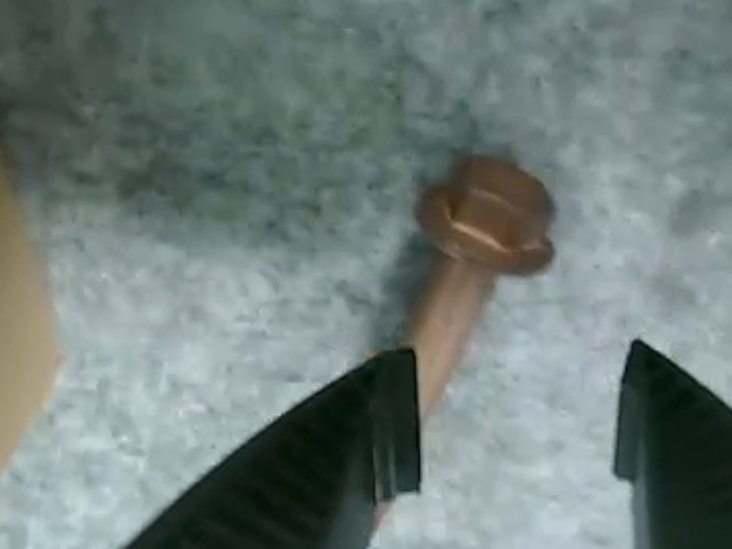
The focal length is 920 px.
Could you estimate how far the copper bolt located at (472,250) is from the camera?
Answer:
13.2 centimetres
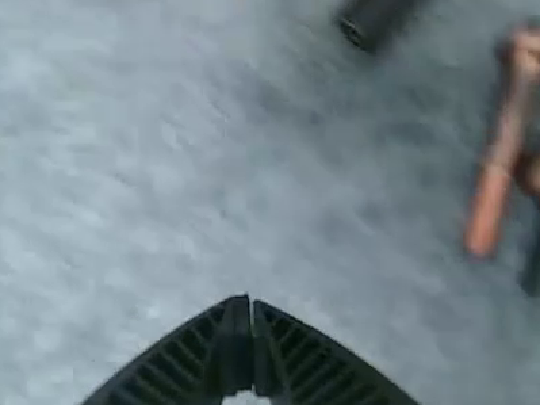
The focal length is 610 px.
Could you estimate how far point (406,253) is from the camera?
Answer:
20.7 centimetres
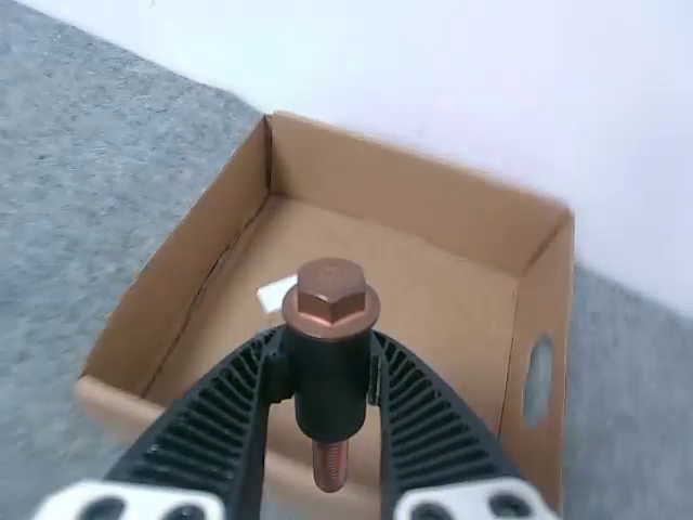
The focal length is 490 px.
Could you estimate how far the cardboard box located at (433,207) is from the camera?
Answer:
30.9 centimetres
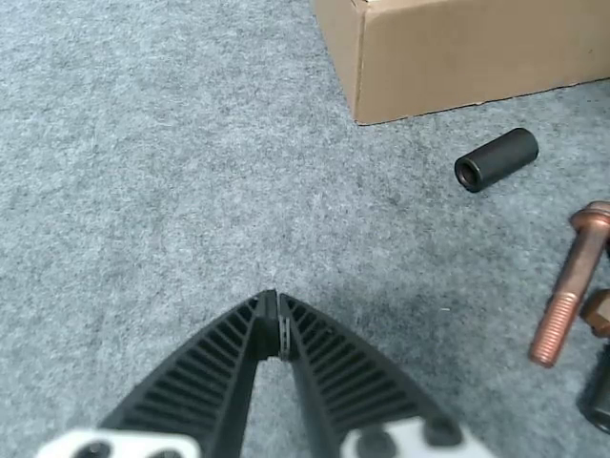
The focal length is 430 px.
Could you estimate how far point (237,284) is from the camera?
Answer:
19.0 centimetres
